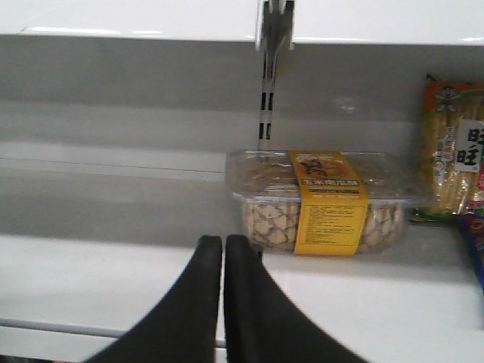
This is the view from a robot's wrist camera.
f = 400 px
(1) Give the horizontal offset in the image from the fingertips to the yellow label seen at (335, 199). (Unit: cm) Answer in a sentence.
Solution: Lining my fingers up with the yellow label seen at (335, 199) takes a sideways move of 12.5 cm right.
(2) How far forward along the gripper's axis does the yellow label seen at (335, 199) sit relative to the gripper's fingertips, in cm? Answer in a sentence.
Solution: The forward distance from the fingertips along the gripper's axis to the yellow label seen at (335, 199) is 29.4 cm.
